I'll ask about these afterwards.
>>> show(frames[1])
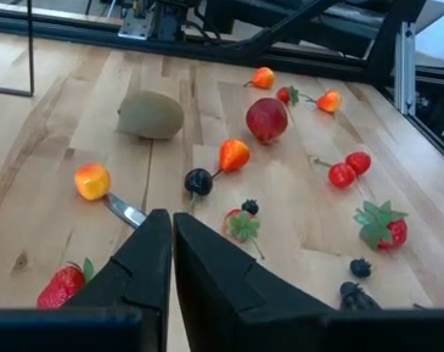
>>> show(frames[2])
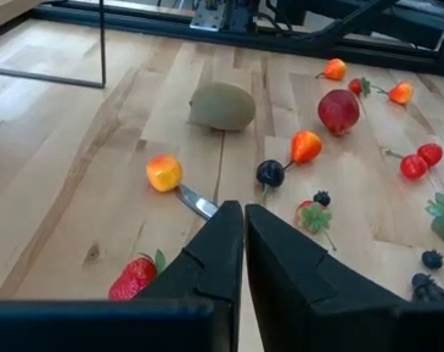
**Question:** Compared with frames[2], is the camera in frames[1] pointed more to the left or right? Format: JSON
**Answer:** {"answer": "right"}

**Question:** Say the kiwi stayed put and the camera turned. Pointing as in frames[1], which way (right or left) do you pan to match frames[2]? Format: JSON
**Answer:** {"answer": "left"}

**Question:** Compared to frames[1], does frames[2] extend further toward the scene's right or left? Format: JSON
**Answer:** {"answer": "left"}

